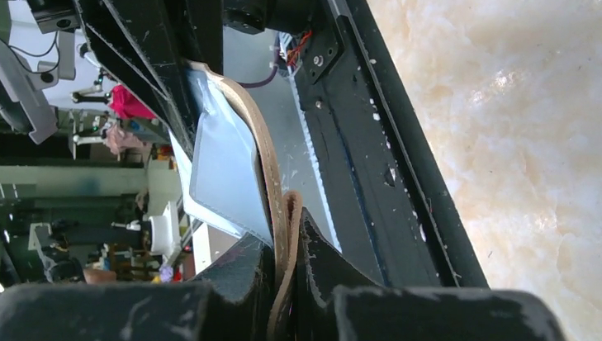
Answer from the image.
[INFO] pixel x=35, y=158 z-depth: 162.8 in
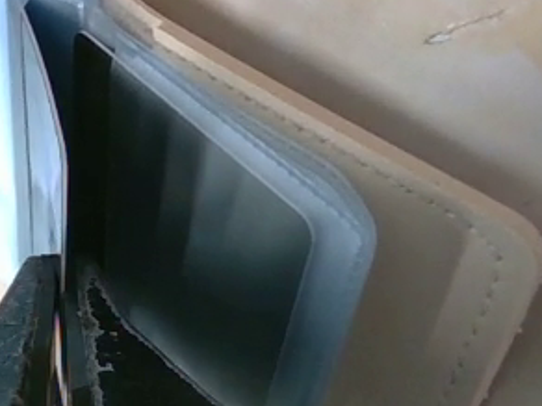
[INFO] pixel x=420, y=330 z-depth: 4.4 in
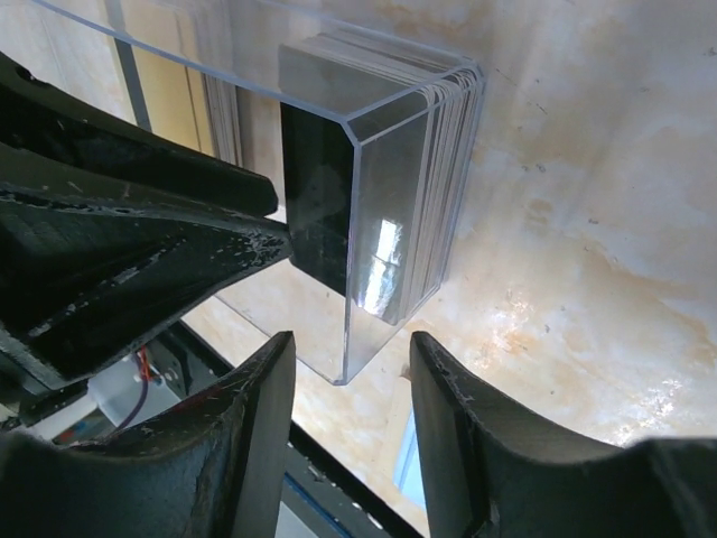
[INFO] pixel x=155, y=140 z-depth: 6.0 in
